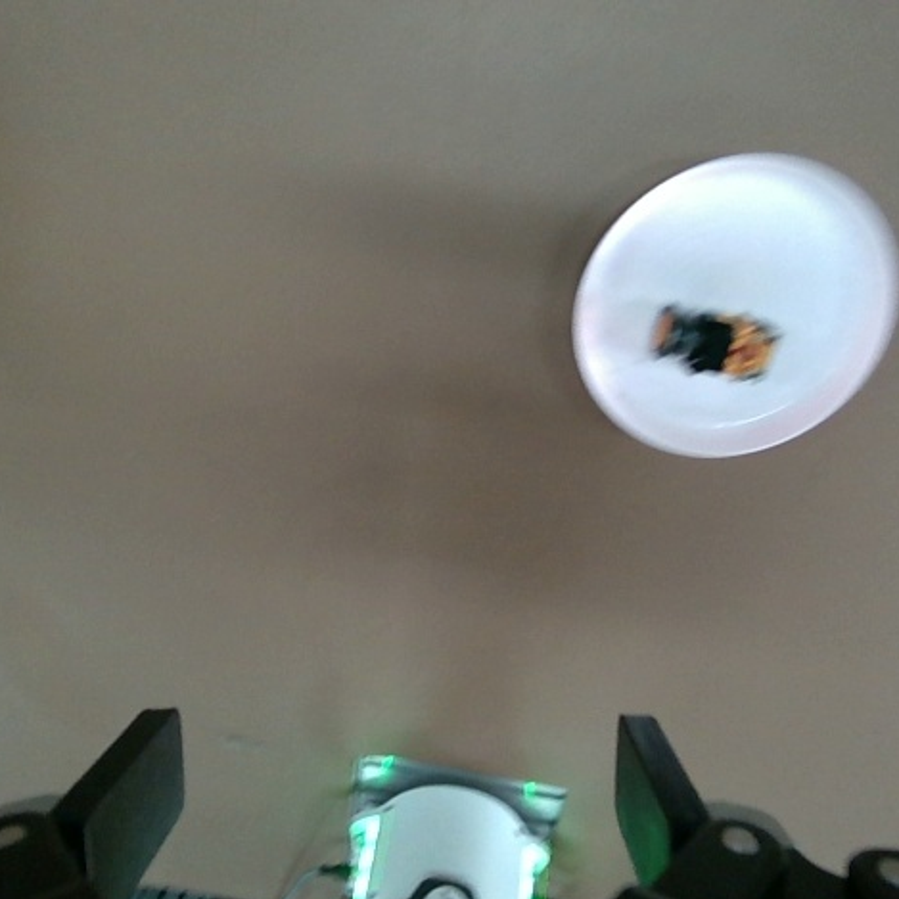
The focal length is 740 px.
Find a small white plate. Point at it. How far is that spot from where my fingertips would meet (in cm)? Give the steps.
Where the fingertips would meet: pixel (406, 733), depth ≈ 16.4 cm
Small white plate: pixel (771, 240), depth ≈ 44.0 cm
Forward = object depth - fingertip depth = 44.0 - 16.4 = 27.6 cm
Right of the fingertips ≈ 20.0 cm
Down from the fingertips ≈ -19.3 cm
Distance = sqrt(forward^2 + right^2 + down^2) = sqrt(27.6^2 + 20.0^2 + (-19.3)^2) = 39.2 cm
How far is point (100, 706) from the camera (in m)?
0.69
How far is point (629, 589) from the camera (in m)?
0.57
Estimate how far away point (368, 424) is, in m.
0.53
